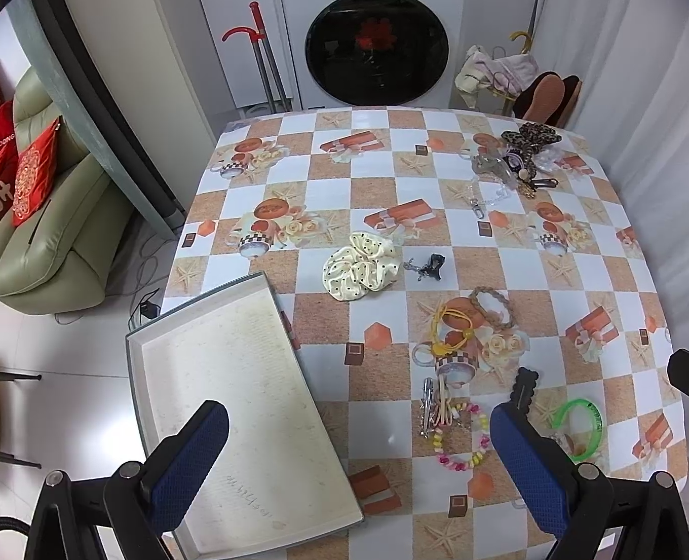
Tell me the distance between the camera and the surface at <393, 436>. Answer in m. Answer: 0.293
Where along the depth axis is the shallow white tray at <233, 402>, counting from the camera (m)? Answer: 0.316
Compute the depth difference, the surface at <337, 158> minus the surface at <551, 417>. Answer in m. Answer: 0.207
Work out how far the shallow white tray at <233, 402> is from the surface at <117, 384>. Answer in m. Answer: 0.975
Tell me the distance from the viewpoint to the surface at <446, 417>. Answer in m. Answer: 0.290
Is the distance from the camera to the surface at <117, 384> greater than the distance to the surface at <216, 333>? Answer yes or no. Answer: Yes.
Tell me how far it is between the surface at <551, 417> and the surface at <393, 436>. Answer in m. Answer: 0.192
